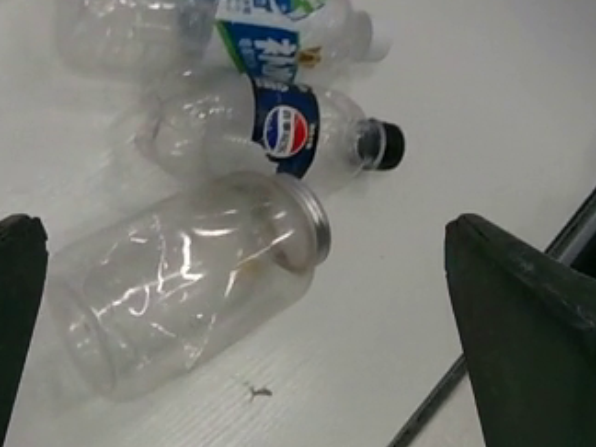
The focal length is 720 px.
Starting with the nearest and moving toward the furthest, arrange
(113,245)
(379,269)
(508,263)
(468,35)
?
(508,263), (113,245), (379,269), (468,35)

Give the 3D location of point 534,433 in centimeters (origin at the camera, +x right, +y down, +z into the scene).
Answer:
(3.4, 3.0, 10.7)

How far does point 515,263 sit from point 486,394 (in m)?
0.028

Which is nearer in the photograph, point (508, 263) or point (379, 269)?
point (508, 263)

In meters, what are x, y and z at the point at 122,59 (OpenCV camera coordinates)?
(-0.092, -0.086, 0.367)

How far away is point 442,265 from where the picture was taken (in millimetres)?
465

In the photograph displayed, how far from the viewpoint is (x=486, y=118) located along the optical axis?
1.725 feet

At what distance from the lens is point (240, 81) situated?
1.189 ft

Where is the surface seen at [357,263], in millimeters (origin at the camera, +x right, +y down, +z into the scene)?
(35, 23, 433)

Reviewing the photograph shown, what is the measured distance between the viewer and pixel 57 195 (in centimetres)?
35.3

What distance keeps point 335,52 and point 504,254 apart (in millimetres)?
300

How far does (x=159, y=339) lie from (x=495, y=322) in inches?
7.98

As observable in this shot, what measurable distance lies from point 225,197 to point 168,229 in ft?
0.120

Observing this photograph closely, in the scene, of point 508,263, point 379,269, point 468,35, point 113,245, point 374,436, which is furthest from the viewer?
point 468,35

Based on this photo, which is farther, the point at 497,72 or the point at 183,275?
the point at 497,72

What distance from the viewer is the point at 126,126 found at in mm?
381

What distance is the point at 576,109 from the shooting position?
0.582 m

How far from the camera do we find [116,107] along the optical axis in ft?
1.249

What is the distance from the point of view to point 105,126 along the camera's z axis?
0.375 m

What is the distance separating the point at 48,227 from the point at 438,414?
245mm

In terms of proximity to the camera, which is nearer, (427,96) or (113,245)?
(113,245)

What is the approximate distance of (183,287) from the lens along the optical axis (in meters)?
0.313

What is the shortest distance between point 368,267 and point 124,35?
0.195m
